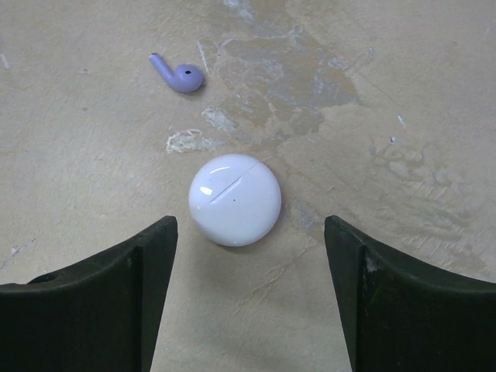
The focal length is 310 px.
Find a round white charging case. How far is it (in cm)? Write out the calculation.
Position in the image: (235, 191)
Edges: (235, 154), (235, 246)
Apparent span = 246 - 154 = 92 px
Physical span ≈ 4.9 cm
Depth = focal length × physical span / apparent span = 310 × 4.9 / 92 = 16.5 cm
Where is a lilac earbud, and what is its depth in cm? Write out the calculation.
Position in the image: (187, 79)
Edges: (155, 68), (202, 83)
Apparent span = √((202 - 155)² + (83 - 68)²) = 49 px
Physical span ≈ 2.9 cm
Depth = focal length × physical span / apparent span = 310 × 2.9 / 49 = 18.3 cm
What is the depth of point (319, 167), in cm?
17.9
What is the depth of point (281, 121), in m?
0.18
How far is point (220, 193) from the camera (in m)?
0.16
